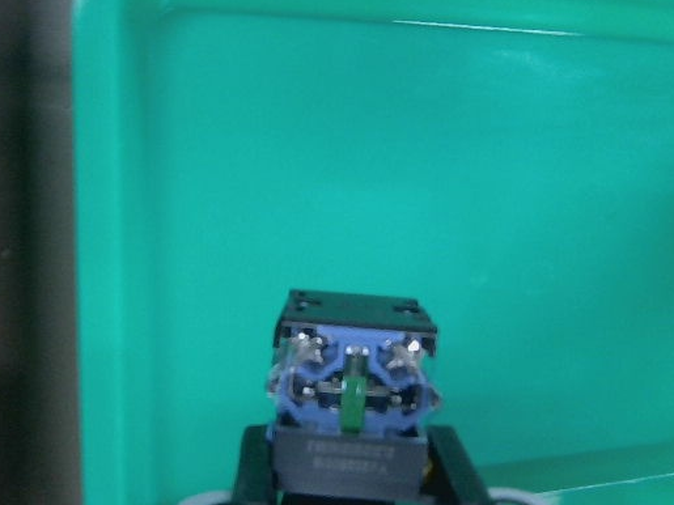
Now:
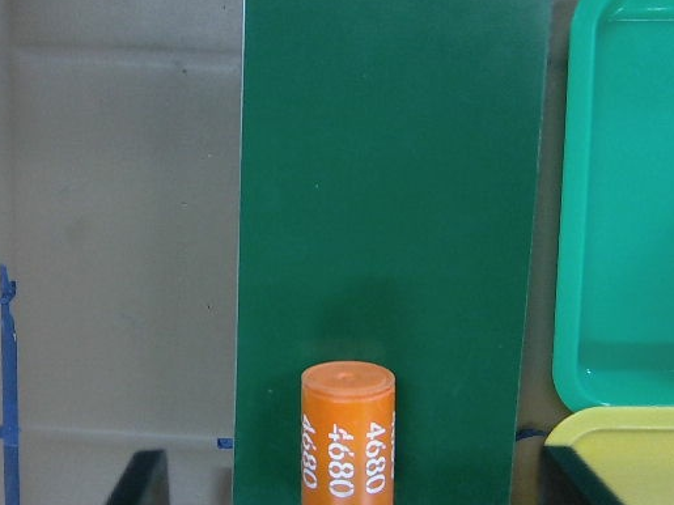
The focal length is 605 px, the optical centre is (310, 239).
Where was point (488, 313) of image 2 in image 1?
out of view
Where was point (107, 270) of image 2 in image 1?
out of view
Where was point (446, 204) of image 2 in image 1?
out of view
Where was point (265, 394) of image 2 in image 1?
out of view
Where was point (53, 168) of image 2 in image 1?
out of view
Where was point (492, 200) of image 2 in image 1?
out of view
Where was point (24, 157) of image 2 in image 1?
out of view
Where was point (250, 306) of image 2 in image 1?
out of view
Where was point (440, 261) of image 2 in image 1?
out of view
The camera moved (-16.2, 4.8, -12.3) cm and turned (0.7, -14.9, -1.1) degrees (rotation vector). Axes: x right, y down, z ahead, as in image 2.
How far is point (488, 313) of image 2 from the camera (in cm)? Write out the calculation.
In image 1: out of view, so can't triangulate
Estimated depth ~ 30.9 cm
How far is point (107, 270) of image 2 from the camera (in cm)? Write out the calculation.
In image 1: out of view, so can't triangulate
Estimated depth ~ 38.4 cm
